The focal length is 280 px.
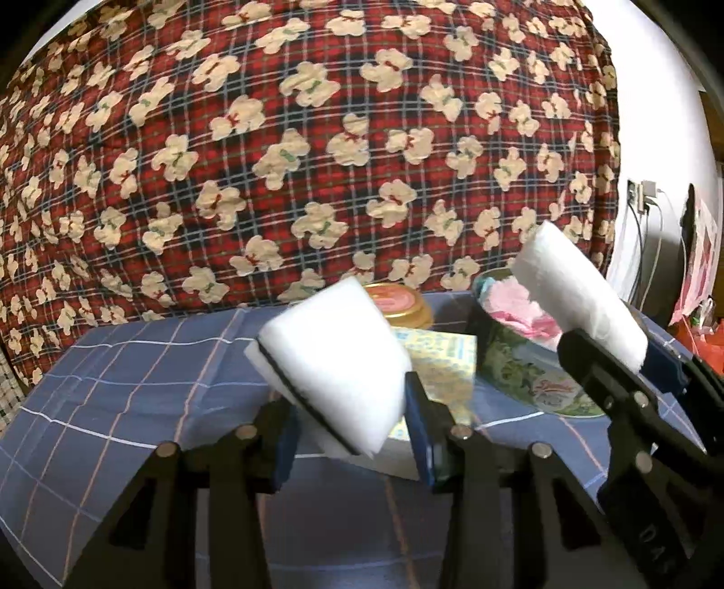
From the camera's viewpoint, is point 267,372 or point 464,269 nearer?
point 267,372

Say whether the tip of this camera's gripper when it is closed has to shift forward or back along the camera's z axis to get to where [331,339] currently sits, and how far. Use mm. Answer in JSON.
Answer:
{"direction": "back", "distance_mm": 34}

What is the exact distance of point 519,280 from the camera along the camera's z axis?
10.4 cm

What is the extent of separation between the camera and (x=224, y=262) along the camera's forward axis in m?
0.38

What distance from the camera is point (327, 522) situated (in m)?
0.14

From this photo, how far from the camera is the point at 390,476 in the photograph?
0.18m

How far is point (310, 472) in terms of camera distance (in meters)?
0.18

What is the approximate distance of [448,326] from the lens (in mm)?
364

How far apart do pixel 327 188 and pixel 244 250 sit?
150mm

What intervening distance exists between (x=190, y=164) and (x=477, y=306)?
1.345 feet

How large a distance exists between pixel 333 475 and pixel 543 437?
7.28 inches

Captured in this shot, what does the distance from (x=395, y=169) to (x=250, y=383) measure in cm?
34.1

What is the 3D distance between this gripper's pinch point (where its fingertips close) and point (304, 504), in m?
0.11

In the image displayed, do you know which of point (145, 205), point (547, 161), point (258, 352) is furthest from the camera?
point (547, 161)

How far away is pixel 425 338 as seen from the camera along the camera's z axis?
0.24 m

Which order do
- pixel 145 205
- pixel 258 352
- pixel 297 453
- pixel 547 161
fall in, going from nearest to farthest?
pixel 258 352 → pixel 297 453 → pixel 145 205 → pixel 547 161

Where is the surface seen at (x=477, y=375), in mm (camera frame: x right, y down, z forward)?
(133, 71, 272)

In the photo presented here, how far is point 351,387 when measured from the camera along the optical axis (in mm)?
92

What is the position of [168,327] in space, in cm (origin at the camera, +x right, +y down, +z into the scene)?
(-30.5, 2.9, 38.0)

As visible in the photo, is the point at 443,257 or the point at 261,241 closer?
the point at 261,241

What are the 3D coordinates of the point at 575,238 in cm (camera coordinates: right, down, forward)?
(49.9, -15.9, 46.1)

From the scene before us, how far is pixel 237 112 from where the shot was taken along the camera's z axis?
27.8cm

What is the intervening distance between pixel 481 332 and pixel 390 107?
32.4 centimetres

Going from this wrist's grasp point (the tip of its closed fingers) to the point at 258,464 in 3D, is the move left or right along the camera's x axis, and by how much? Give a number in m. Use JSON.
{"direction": "left", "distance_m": 0.027}

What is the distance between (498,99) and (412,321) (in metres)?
0.42

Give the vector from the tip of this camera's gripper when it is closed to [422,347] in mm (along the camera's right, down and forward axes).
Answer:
(58, -3, 97)

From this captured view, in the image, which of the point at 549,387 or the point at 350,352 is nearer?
the point at 350,352
